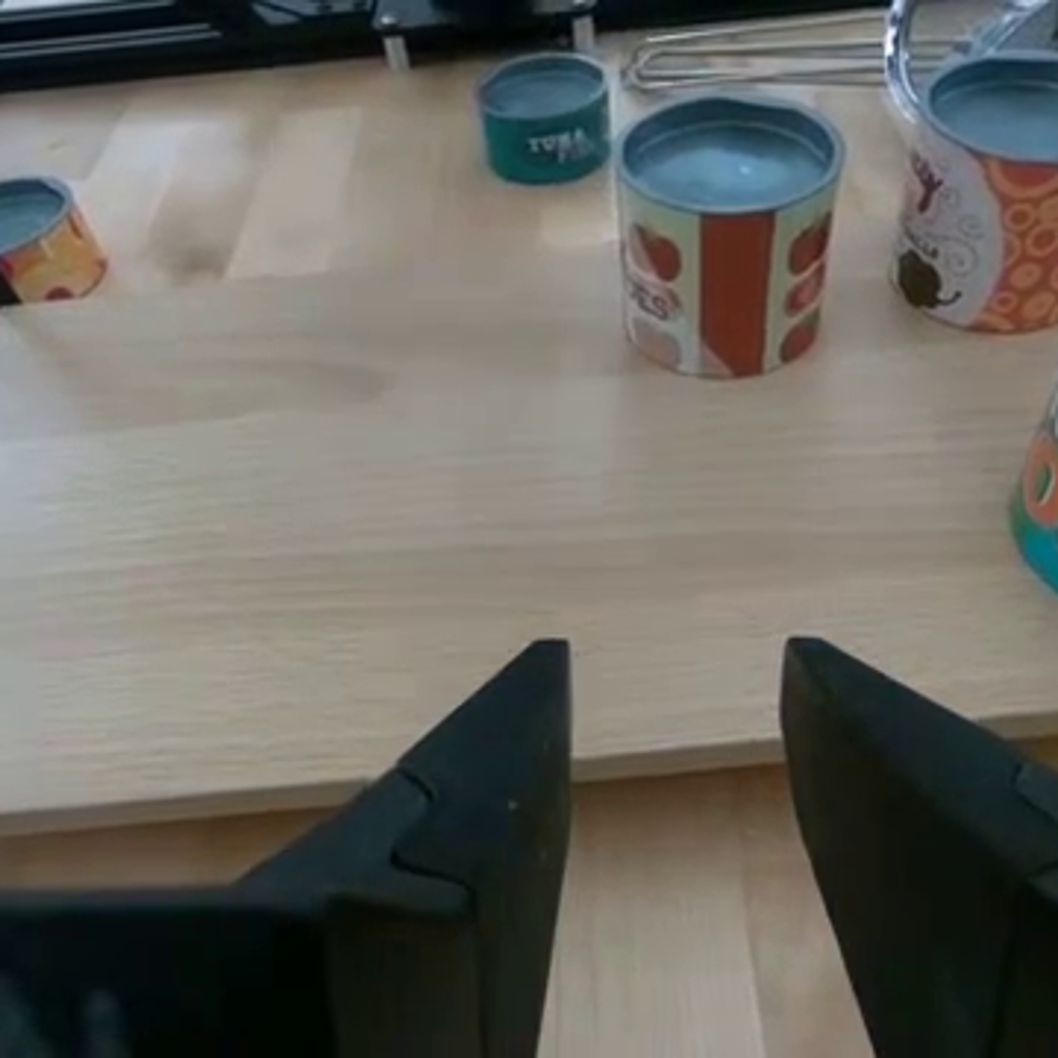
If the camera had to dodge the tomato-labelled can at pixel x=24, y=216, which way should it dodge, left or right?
Right.

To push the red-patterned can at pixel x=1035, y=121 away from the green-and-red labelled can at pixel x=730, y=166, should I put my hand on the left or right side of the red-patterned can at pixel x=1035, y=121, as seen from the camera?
Left.

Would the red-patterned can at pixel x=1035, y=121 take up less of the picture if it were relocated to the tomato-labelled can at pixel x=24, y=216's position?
Yes.

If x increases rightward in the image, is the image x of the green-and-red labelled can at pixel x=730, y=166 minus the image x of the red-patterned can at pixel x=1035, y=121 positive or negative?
Negative.

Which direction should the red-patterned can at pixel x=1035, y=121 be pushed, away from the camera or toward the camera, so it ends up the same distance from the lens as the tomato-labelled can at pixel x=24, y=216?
Away from the camera.

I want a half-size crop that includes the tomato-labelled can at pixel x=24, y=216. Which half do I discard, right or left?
Right.

